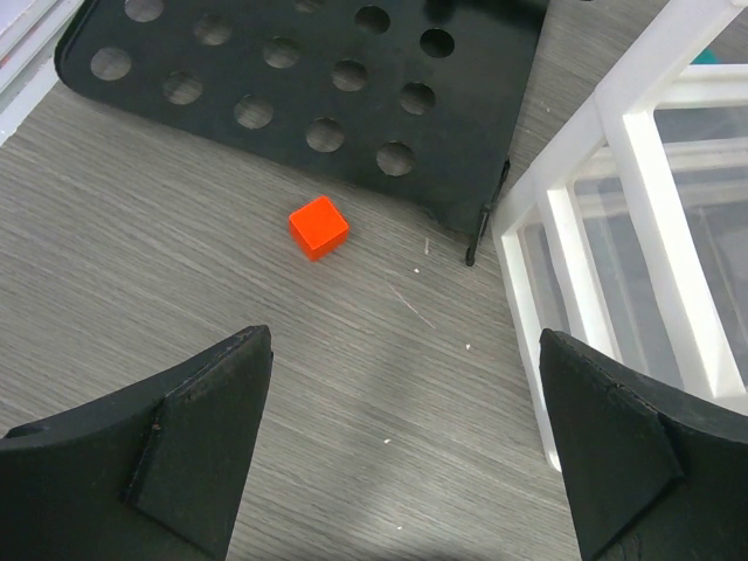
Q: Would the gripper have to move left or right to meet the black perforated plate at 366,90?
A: Left.
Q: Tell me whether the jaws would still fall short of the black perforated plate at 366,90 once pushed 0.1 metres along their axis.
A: Yes.
